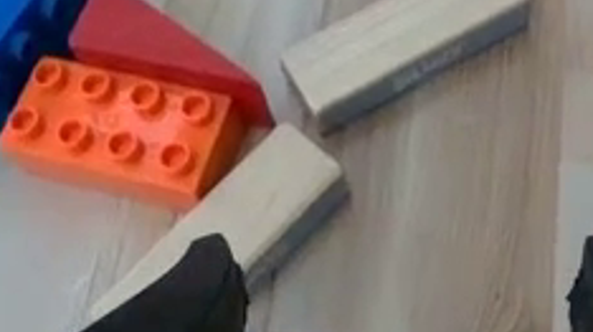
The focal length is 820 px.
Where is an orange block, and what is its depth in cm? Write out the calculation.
Position in the image: (122, 133)
Endpoints: (18, 104), (231, 159)
Span in the image = sqrt((231 - 18)^2 + (159 - 104)^2) = 220 px
True span: about 6.5 cm
Distance from the camera = focal length * true span / span in the image = 820 * 6.5 / 220 = 24.2 cm
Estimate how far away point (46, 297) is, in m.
0.237
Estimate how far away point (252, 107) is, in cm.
24.0
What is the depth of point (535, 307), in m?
0.219
